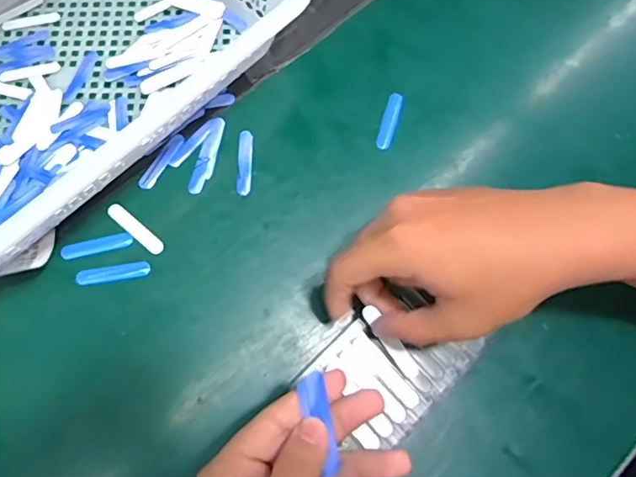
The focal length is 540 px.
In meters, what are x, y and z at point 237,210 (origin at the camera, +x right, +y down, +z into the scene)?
(-0.061, -0.022, 0.394)

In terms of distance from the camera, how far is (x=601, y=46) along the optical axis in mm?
477

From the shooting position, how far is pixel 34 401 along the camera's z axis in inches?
13.40

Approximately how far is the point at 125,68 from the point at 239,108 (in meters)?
0.103

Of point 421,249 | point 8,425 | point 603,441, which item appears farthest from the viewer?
point 603,441

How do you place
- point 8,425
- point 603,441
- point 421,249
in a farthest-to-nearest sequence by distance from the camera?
point 603,441 > point 8,425 > point 421,249

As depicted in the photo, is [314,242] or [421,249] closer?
[421,249]

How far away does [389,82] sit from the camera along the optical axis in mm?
441

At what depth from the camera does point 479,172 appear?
425mm

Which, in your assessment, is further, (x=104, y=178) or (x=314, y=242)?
(x=314, y=242)

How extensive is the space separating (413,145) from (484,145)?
0.055m

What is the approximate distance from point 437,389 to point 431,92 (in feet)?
0.741

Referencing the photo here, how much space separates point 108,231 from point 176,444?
5.80 inches

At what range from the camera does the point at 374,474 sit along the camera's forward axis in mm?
299

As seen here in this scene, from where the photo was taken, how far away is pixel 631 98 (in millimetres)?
468

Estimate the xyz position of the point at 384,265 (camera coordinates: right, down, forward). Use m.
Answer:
(0.034, 0.012, 0.315)

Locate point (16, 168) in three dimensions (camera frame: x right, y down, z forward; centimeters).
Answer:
(-22.7, -5.2, 36.8)

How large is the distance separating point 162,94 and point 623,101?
0.370 metres

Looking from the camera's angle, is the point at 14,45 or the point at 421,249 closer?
the point at 421,249

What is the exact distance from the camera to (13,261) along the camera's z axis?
347 mm

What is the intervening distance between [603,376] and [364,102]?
0.798ft

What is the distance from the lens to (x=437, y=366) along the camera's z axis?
0.379 meters

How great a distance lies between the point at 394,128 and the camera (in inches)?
16.78
